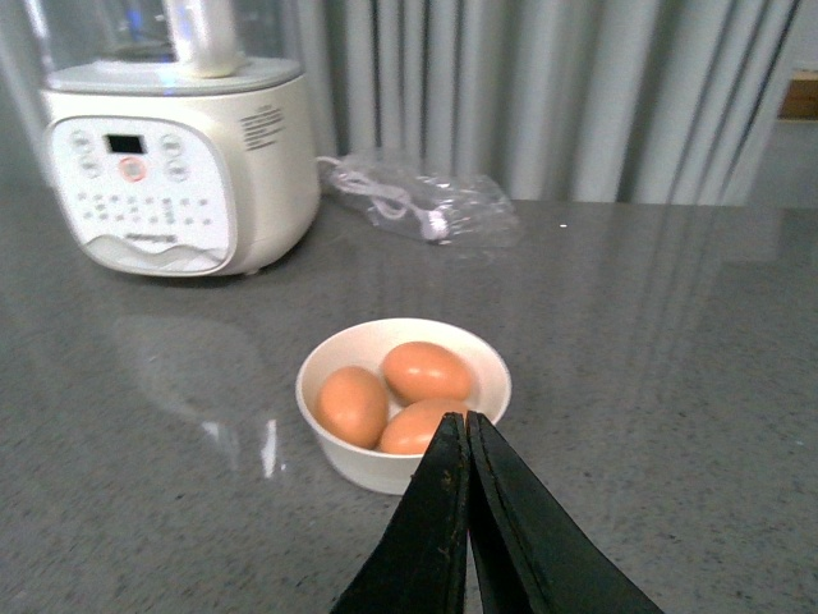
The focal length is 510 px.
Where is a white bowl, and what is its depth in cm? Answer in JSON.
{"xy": [362, 346], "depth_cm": 32.9}
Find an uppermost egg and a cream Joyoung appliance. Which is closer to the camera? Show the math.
Uppermost egg: at (422, 370), depth ≈ 30.9 cm
Cream Joyoung appliance: at (180, 140), depth ≈ 38.2 cm
Comparison: 30.9 < 38.2
Closer: uppermost egg
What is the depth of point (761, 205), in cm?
67.3
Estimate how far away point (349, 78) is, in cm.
61.3
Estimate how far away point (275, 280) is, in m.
0.486
